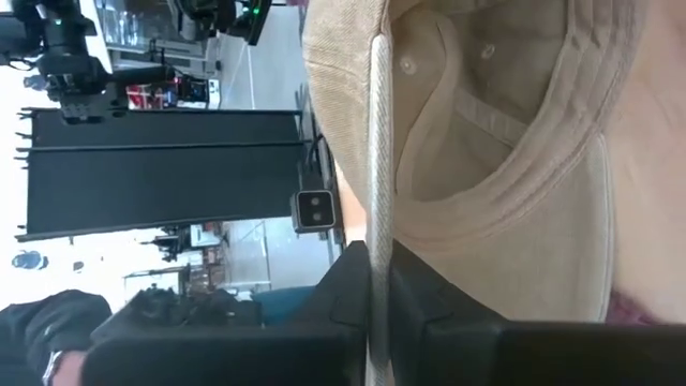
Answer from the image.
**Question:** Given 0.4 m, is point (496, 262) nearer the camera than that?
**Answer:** Yes

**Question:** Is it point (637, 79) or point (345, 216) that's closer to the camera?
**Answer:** point (637, 79)

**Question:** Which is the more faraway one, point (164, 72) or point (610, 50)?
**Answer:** point (164, 72)

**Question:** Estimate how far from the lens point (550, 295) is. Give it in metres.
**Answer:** 0.169

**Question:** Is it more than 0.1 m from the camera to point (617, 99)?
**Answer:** Yes

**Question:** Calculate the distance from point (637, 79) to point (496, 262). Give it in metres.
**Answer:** 0.099

